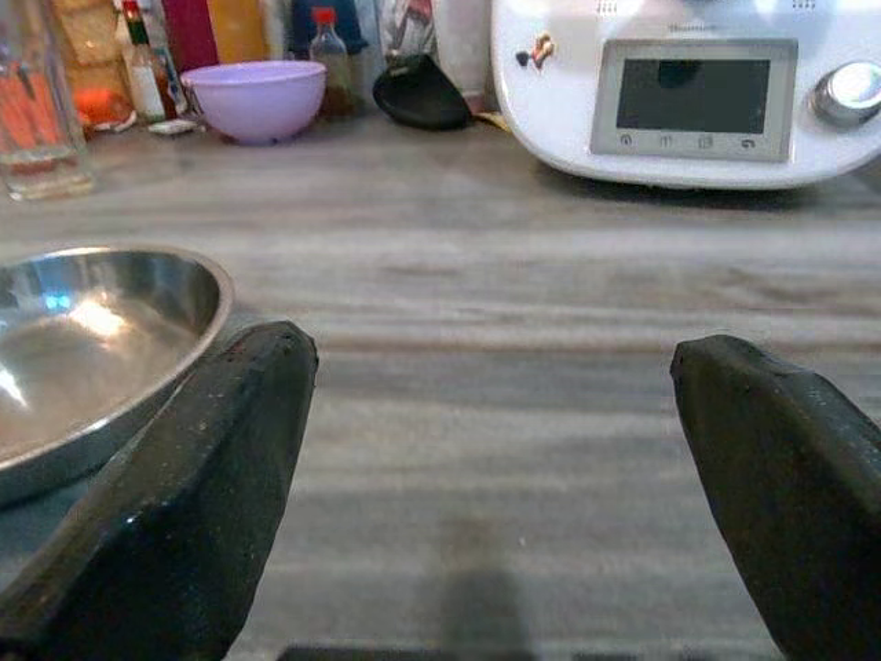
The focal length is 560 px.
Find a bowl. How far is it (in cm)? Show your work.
Position in the image: (255, 102)
Edges: (201, 106), (321, 99)
Size in the image = sqrt((321 - 201)**2 + (106 - 99)**2) = 120 px
Physical size ~ 11.5 cm
Distance = focal length * physical size / size in the image = 560 * 11.5 / 120 = 53.7 cm
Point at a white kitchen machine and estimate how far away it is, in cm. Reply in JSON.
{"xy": [658, 92], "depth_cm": 37.4}
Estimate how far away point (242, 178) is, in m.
0.468
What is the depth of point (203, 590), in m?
0.062
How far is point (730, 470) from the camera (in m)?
0.083
